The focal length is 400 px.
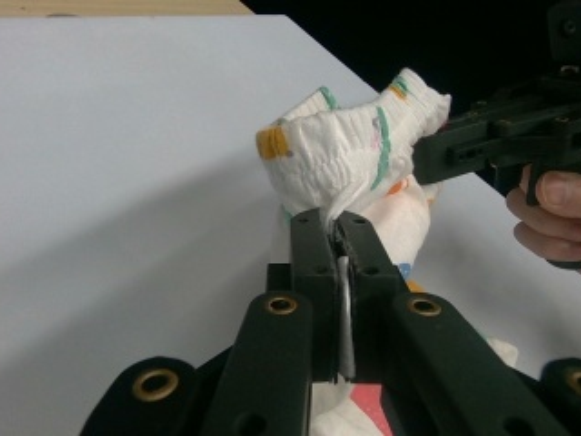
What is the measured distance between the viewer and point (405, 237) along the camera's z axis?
14.6 cm

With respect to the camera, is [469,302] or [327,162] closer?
[327,162]

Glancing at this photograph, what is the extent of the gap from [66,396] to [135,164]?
4.77 inches

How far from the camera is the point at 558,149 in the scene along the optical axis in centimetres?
17.1

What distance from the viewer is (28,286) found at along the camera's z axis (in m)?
0.151

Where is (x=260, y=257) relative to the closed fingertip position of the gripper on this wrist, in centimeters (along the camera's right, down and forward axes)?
(-2.6, 1.3, 9.8)

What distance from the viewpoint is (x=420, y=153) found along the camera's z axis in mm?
175

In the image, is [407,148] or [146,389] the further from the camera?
[407,148]

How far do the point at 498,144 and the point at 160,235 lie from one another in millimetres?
163

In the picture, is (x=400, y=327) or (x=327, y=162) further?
(x=327, y=162)

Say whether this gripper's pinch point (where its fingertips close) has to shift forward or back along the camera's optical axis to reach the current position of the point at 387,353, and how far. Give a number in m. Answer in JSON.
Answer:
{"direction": "back", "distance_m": 0.039}

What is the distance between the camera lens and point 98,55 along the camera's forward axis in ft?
0.855

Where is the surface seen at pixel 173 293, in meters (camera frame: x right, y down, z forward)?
(-0.052, 0.034, 0.176)

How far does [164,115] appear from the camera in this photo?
0.251 m

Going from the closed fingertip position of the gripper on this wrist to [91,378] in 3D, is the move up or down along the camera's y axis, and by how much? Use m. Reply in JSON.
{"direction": "down", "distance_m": 0.050}

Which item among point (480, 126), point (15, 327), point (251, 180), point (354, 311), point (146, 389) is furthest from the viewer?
point (251, 180)

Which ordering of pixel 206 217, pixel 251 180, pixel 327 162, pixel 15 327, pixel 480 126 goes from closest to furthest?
pixel 327 162 → pixel 15 327 → pixel 480 126 → pixel 206 217 → pixel 251 180

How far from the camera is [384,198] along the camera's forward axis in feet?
0.501

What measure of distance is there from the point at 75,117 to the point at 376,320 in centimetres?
20.8

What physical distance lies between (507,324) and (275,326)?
0.869ft

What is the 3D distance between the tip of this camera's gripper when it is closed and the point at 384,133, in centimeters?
4.7

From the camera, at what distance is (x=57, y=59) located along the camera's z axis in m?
0.241

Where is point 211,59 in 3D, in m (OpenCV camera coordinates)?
(-0.064, -0.130, 0.321)

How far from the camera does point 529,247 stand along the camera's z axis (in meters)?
0.240

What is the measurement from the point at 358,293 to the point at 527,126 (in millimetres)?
144

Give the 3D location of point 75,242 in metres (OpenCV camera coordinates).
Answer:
(-0.093, 0.011, 0.170)

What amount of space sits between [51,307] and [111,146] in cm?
9.9
